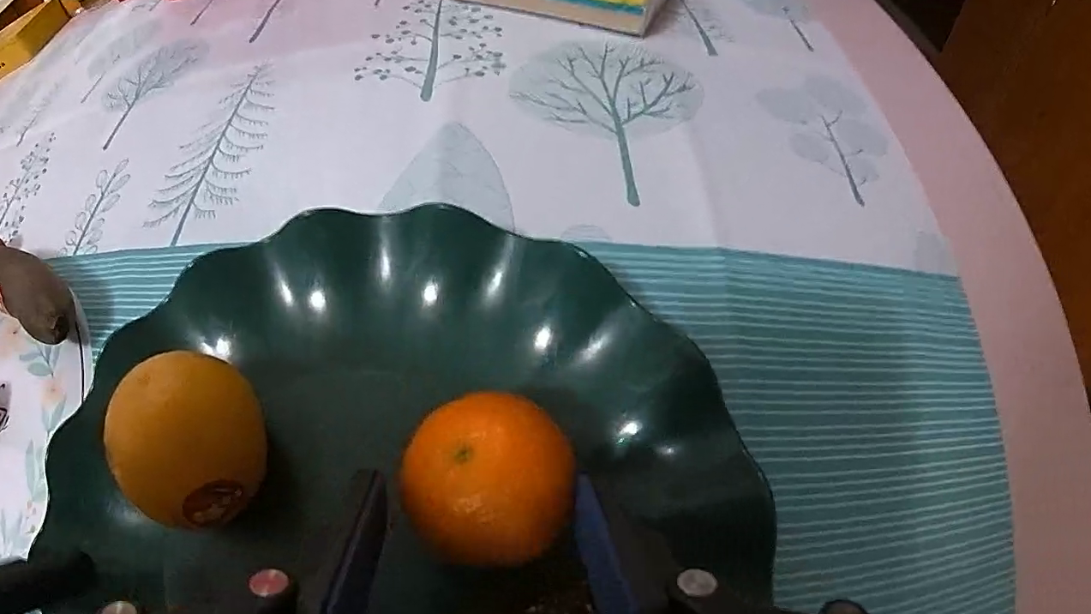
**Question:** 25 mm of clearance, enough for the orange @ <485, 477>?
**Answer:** no

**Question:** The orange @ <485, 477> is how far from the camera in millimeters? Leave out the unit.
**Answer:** 106

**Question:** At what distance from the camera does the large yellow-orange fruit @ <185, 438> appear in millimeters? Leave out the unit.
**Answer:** 121

